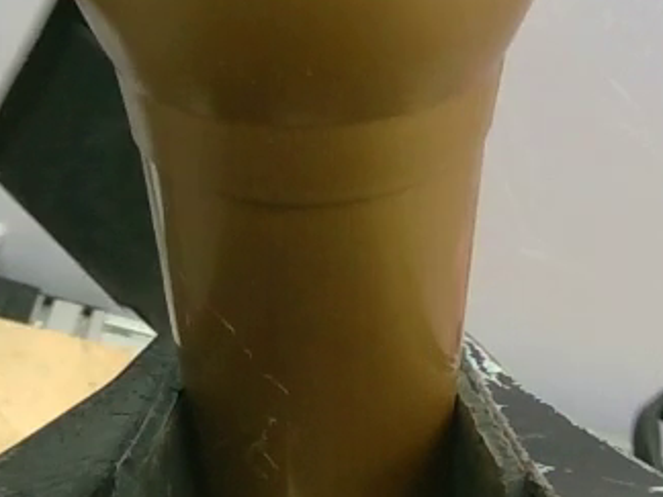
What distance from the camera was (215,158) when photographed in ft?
0.254

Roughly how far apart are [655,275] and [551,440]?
61.3 cm

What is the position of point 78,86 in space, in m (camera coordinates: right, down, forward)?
(-0.059, -0.038, 0.208)

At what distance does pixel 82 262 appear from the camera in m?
0.221

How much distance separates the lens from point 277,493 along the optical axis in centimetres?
10.4

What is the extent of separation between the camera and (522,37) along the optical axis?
21.42 inches

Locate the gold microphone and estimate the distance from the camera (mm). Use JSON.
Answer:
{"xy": [326, 154], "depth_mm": 76}

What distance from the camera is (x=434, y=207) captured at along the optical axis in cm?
8.4

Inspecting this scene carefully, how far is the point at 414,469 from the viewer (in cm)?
10.6

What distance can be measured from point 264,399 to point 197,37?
0.043 m

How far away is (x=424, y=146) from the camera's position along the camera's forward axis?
0.078 m

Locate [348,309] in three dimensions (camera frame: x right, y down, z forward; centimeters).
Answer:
(0.2, 0.6, 8.8)

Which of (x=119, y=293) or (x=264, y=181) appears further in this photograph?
(x=119, y=293)

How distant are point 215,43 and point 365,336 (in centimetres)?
3.6

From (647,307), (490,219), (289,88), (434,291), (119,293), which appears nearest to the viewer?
(289,88)

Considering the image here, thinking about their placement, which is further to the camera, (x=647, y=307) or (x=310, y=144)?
(x=647, y=307)

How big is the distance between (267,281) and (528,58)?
1.645 feet

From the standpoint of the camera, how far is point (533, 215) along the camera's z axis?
2.078ft
